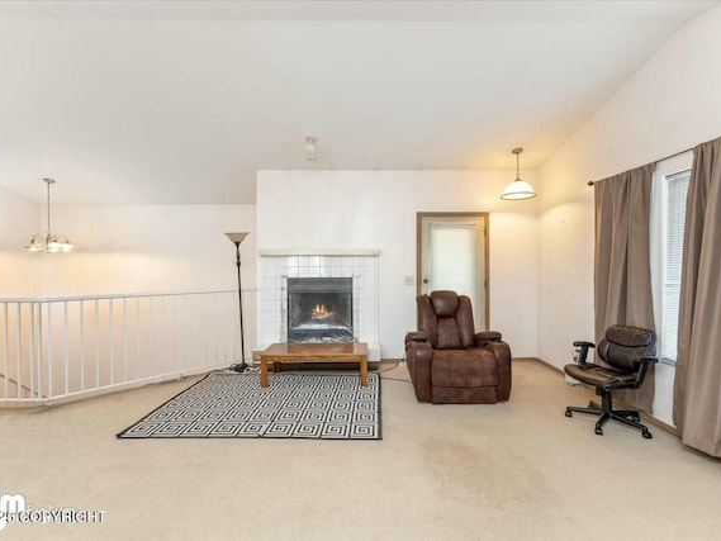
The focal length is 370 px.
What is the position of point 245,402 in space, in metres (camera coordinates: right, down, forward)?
(-1.10, 1.26, 3.55)

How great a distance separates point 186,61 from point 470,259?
3984 millimetres

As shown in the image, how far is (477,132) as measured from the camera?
4.21 metres

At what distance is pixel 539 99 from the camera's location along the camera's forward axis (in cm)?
363

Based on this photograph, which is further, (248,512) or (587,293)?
(587,293)

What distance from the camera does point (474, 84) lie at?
344 centimetres

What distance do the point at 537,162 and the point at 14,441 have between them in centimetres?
611

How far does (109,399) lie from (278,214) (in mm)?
2849

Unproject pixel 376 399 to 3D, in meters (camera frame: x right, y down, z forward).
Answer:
(0.17, 1.26, 3.57)

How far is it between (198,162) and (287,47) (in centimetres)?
241

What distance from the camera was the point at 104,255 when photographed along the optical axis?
619 cm

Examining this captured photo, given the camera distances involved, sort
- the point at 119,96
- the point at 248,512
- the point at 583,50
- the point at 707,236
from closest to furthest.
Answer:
the point at 248,512
the point at 707,236
the point at 583,50
the point at 119,96

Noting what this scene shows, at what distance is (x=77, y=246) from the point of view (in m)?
6.19

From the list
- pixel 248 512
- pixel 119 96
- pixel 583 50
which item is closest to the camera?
pixel 248 512

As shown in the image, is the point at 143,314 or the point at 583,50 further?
the point at 143,314

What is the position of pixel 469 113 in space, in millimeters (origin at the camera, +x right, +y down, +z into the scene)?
(1169, -1679, 3874)

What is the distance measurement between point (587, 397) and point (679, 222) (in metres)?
1.86

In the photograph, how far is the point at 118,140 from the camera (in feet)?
14.2

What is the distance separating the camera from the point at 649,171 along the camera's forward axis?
302 centimetres

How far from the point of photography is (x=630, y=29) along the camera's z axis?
9.16 feet

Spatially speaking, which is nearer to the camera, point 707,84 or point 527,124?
point 707,84

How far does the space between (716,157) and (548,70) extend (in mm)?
1538

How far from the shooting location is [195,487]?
7.13 feet
